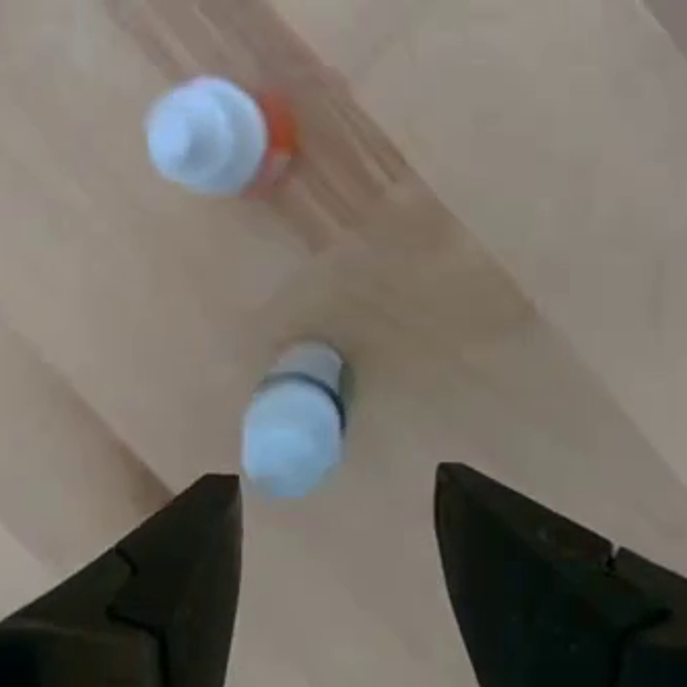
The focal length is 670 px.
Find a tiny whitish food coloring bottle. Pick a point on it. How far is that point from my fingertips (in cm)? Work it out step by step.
Where the fingertips would meet: pixel (340, 487), depth ~ 10.9 cm
Tiny whitish food coloring bottle: pixel (219, 131), depth ~ 9.5 cm
Forward = object depth - fingertip depth = 9.5 - 10.9 = -1.4 cm
Right of the fingertips ~ -1.8 cm
Down from the fingertips ~ -5.3 cm
Straight-line distance = sqrt(forward**2 + right**2 + down**2) = sqrt((-1.4)**2 + (-1.8)**2 + (-5.3)**2) = 5.8 cm
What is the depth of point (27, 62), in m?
0.141
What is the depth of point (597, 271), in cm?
12.9
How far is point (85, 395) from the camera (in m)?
0.163
